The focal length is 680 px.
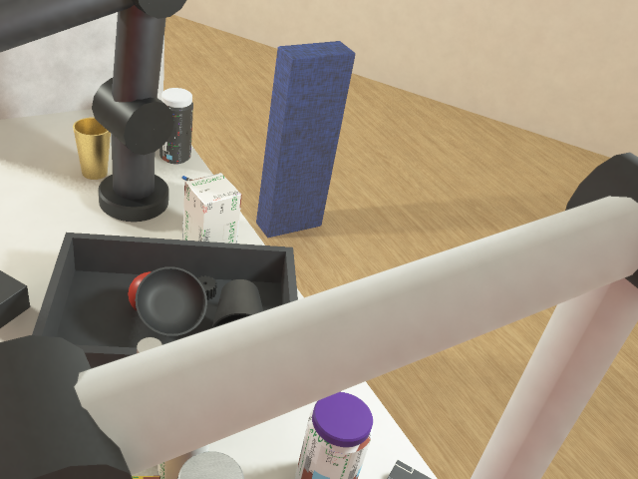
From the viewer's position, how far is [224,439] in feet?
3.061

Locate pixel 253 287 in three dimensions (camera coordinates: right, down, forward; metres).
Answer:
(-0.104, 0.077, 1.077)

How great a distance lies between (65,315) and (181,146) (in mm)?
496

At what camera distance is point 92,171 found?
1345 mm

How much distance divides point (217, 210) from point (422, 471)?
20.77 inches

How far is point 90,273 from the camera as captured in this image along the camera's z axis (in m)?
1.141

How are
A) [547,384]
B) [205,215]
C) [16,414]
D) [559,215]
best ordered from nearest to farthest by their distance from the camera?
[16,414]
[559,215]
[547,384]
[205,215]

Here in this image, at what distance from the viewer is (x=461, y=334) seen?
381 millimetres

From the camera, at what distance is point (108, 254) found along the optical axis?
1127mm

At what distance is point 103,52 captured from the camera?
4.967ft

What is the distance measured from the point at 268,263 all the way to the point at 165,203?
273 mm

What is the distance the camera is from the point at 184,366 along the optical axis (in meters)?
0.315

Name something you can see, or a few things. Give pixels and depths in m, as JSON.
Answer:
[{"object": "bowl", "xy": [170, 301], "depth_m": 1.047}, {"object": "cup", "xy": [92, 148], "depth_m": 1.307}]

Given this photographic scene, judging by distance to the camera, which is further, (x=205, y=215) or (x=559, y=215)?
(x=205, y=215)

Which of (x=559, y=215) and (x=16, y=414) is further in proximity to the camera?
(x=559, y=215)

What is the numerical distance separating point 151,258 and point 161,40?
365mm

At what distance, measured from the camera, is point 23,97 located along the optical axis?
1.481m

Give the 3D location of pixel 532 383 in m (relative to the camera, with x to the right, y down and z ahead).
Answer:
(0.172, 0.116, 0.560)
